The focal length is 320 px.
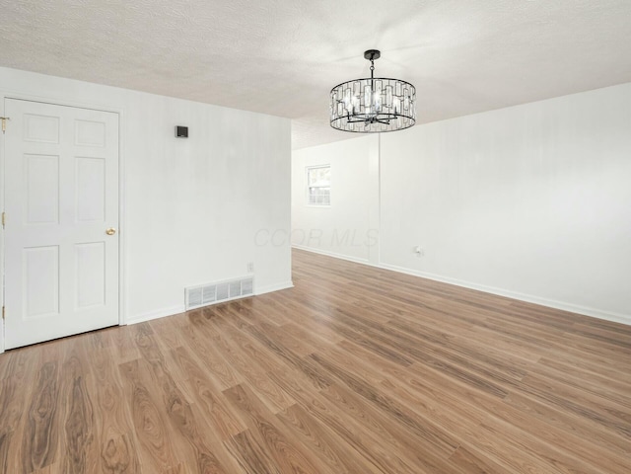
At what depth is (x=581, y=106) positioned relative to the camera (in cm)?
354

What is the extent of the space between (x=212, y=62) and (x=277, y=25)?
84 centimetres

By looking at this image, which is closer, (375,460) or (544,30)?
(375,460)

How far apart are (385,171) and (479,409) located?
4.41 m

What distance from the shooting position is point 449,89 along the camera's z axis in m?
3.38

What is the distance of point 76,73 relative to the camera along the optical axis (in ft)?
9.35

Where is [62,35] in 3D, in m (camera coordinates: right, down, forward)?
(-1.77, -1.41, 2.21)

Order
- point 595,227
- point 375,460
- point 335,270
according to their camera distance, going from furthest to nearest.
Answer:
point 335,270 → point 595,227 → point 375,460

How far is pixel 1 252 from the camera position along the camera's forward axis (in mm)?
2744

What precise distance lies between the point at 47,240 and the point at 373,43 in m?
3.30

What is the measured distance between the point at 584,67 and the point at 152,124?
4205mm

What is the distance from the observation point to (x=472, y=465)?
1597 mm

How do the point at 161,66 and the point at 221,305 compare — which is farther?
the point at 221,305

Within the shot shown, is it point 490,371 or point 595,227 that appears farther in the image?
point 595,227

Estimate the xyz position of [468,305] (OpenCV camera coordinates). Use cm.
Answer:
(190, 85, 394)

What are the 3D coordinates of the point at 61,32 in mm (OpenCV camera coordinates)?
(-1745, -1406, 2178)

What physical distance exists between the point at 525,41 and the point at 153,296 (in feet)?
13.6

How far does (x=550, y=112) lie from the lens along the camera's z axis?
12.3 ft

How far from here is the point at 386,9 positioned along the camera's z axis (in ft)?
6.39

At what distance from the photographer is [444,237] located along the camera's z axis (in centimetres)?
495

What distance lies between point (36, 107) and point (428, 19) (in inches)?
131

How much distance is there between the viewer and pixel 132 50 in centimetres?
245

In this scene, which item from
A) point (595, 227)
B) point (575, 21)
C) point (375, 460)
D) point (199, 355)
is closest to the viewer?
point (375, 460)
